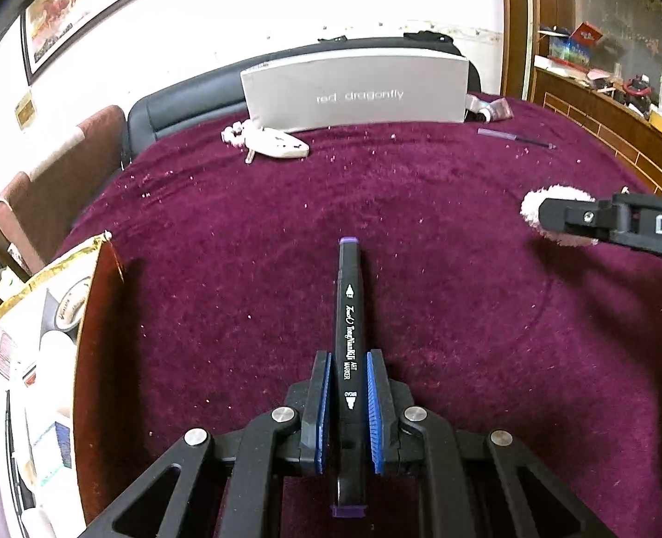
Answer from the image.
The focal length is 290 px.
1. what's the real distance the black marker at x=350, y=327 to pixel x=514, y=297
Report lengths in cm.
It's about 9.9cm.
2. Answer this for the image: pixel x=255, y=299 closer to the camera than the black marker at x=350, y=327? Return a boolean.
False
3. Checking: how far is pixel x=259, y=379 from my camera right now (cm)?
Roughly 12.7cm.
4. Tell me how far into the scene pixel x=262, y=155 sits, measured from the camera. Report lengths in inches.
Estimated at 12.1in.
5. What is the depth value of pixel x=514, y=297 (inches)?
I'd say 5.4in.
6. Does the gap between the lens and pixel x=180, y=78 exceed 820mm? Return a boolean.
True
